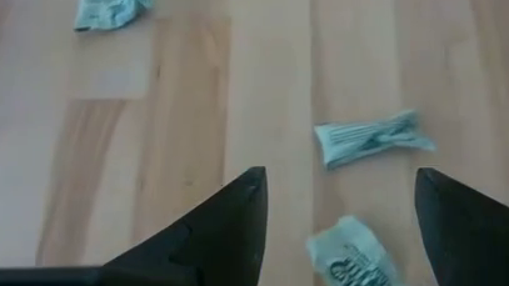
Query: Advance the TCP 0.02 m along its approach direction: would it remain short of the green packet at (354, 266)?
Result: Yep
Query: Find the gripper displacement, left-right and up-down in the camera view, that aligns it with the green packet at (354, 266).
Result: 0.011 m right, 0.068 m down
